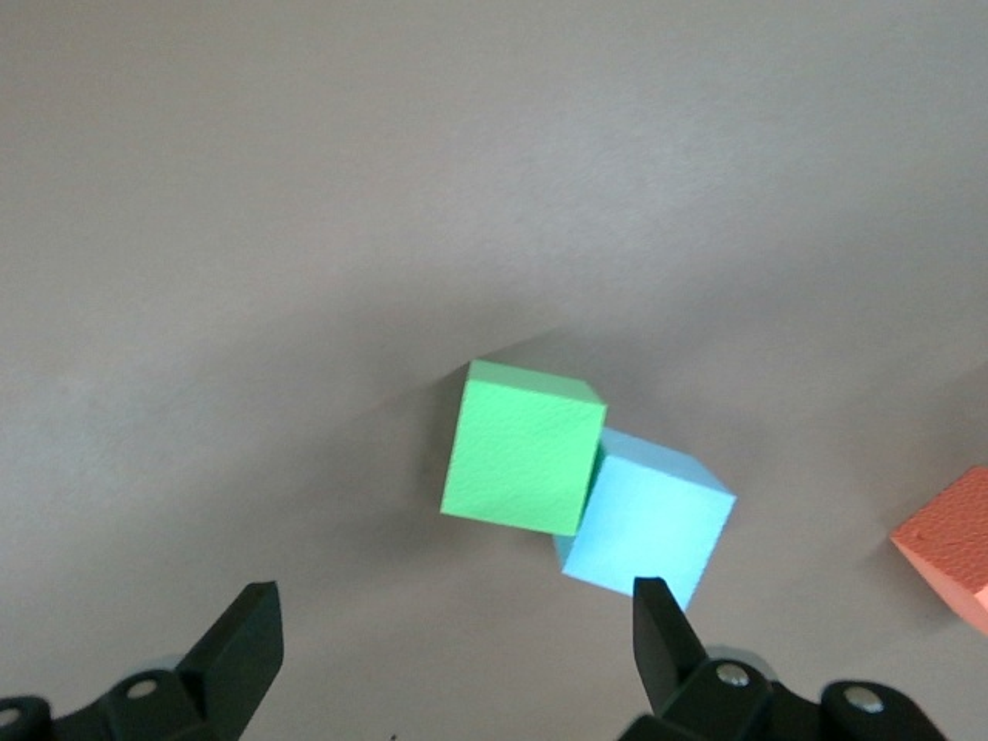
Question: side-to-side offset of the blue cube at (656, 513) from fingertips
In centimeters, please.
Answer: I'd say 8.2 cm right.

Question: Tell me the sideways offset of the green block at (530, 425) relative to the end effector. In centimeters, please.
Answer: Should be 2.5 cm right.

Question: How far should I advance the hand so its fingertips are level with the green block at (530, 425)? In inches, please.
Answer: Looks like 3.6 in.

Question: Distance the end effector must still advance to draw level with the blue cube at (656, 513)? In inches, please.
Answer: That'd be 3.8 in.

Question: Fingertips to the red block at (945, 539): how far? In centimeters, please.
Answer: roughly 27.0 cm

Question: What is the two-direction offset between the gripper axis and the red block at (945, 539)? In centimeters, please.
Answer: It's 23.6 cm right and 3.9 cm down in the gripper's frame.

